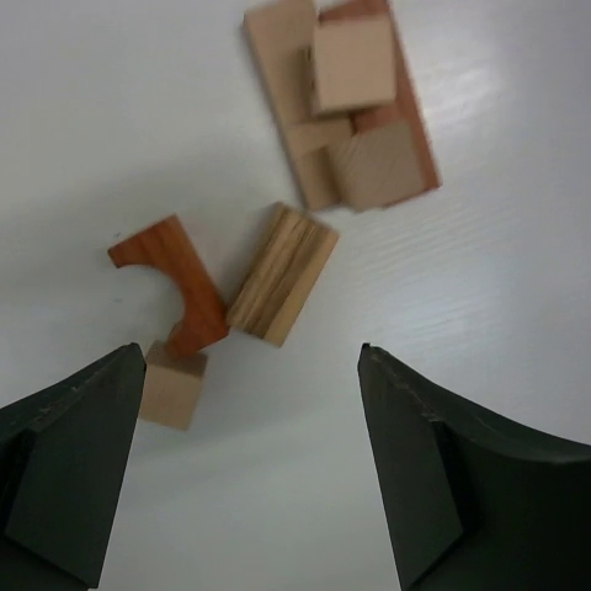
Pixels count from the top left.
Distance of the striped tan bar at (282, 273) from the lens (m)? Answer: 0.216
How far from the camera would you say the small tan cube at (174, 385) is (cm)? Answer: 22.7
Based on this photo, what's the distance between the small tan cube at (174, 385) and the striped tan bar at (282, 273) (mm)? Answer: 74
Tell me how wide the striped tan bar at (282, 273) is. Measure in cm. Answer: 2.9
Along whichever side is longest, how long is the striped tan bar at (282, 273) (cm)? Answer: 5.9
